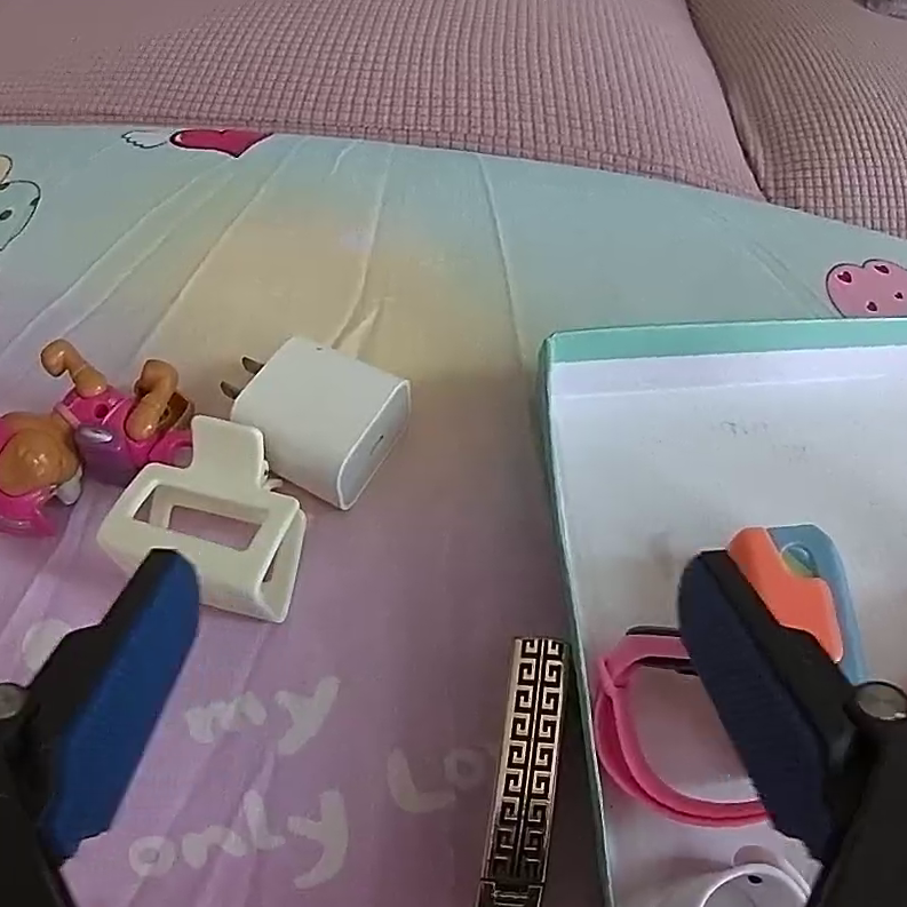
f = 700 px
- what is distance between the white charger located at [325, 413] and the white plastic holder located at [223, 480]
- 36mm.
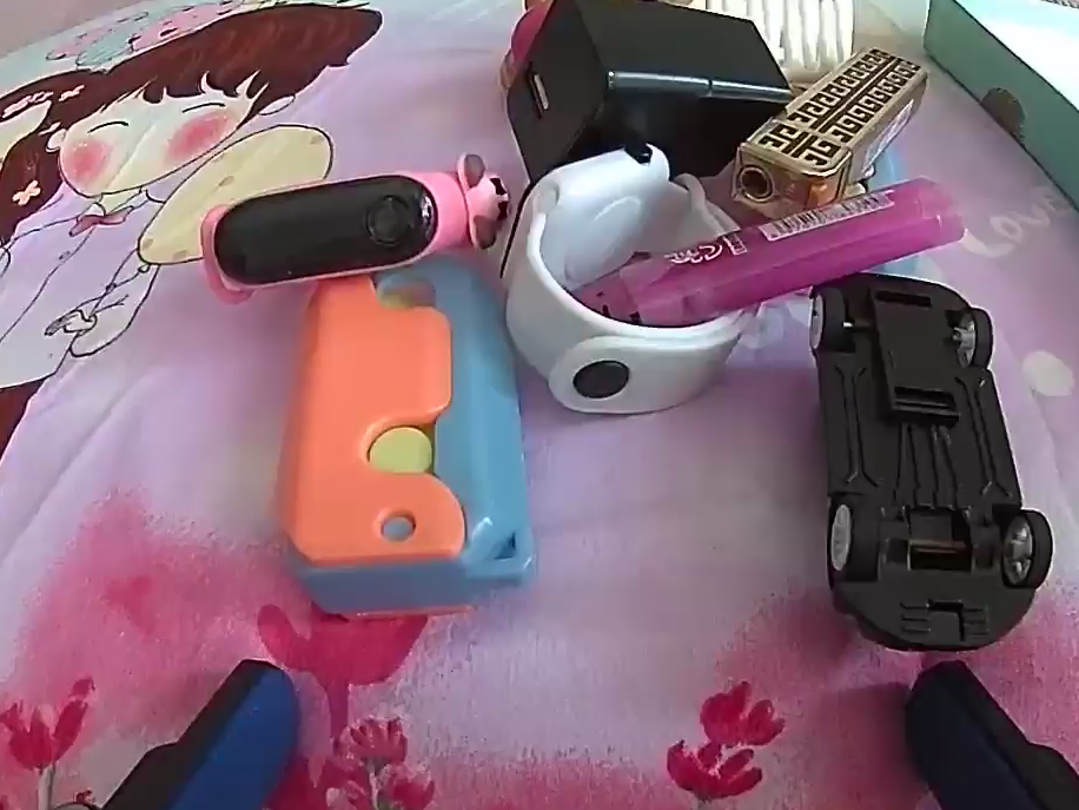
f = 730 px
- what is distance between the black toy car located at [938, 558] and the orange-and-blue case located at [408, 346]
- 94mm.
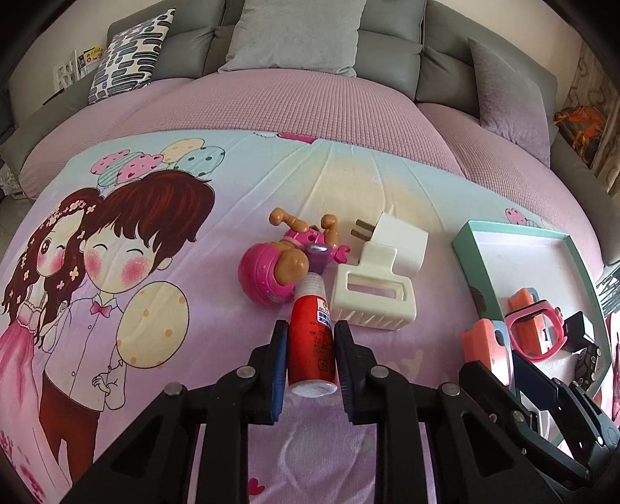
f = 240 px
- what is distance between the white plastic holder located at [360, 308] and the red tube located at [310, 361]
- 45mm.
